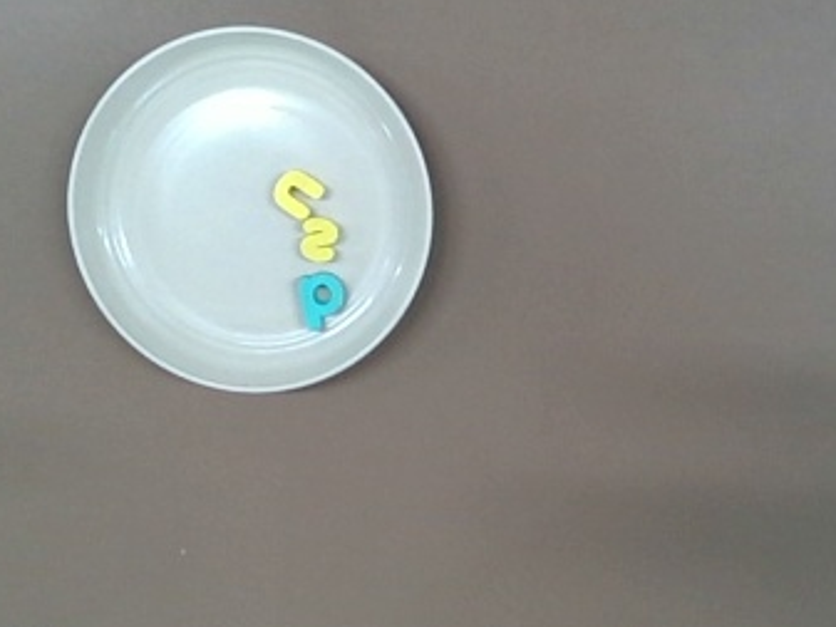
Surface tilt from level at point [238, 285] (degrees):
0
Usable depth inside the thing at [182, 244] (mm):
20
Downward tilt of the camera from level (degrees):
79
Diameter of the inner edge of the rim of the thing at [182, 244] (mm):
188
